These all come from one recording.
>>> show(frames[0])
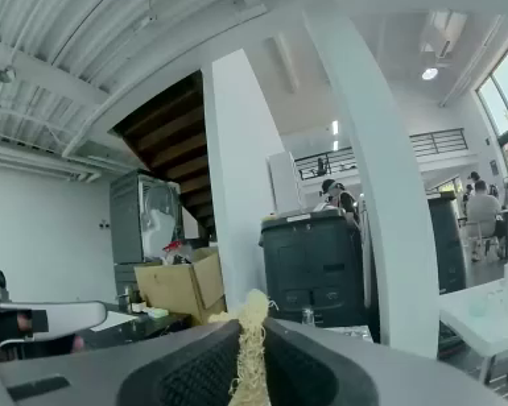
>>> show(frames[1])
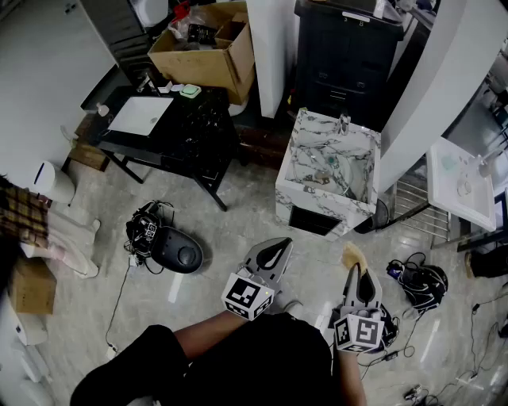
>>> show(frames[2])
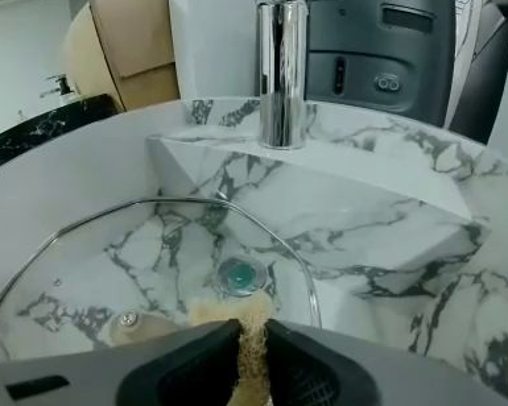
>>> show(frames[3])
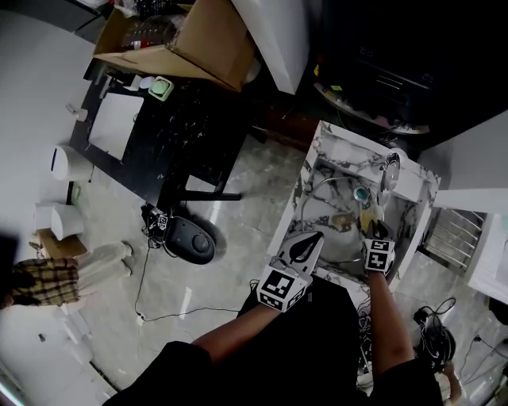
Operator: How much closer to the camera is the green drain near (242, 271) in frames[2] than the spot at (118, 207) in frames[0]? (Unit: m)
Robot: 1.49 metres.
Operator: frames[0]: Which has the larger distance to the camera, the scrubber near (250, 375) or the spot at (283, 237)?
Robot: The spot at (283, 237).
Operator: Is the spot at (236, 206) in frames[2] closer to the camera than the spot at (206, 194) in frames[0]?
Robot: Yes.
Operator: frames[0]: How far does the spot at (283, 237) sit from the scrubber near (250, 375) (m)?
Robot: Approximately 1.06 metres.
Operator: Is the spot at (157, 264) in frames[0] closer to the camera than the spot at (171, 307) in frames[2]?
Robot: No.
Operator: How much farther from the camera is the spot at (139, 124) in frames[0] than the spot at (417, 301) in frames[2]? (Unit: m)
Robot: 1.87 metres.
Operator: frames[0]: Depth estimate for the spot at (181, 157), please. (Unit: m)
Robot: Approximately 2.38 metres.
